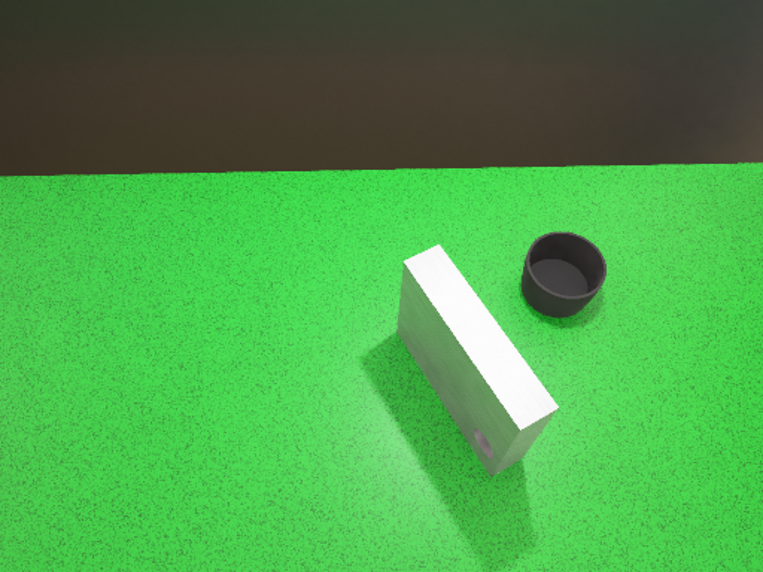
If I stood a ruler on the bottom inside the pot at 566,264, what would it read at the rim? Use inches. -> 2.1 inches
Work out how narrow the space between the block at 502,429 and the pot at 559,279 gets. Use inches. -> 4.9 inches
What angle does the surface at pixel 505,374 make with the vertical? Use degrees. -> 90 degrees
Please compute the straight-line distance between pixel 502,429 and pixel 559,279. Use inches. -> 12.1 inches
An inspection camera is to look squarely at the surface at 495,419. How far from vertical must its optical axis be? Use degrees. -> 90 degrees
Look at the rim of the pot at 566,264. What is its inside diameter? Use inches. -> 3.8 inches
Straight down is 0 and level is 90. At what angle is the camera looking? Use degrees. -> 31 degrees
